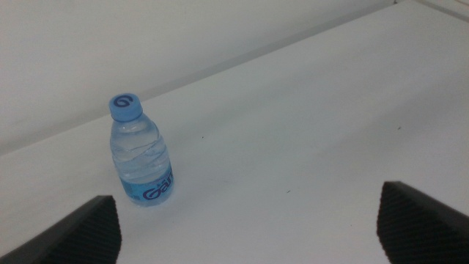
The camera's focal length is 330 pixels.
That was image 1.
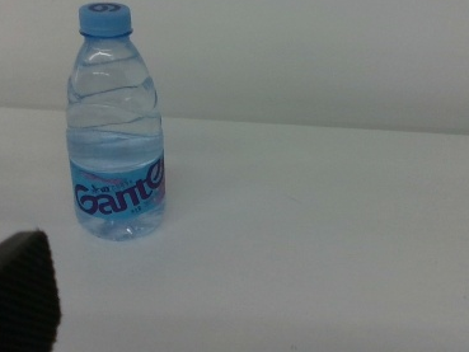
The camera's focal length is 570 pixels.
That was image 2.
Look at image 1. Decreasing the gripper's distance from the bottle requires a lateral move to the left.
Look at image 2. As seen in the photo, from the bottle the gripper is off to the right.
